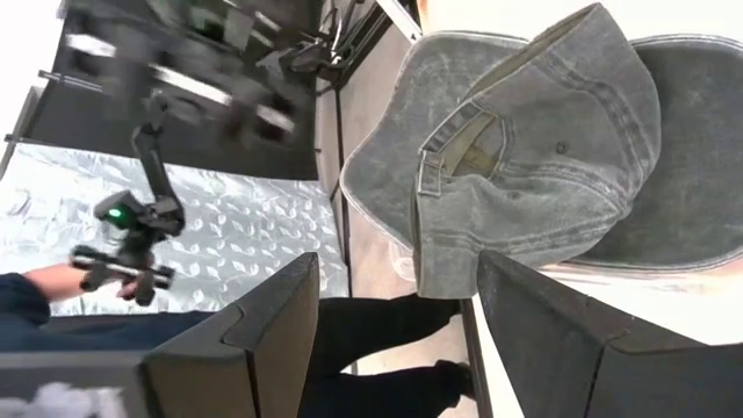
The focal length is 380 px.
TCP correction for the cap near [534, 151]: right: 0.08 metres and up: 0.01 metres
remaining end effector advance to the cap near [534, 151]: 0.10 metres
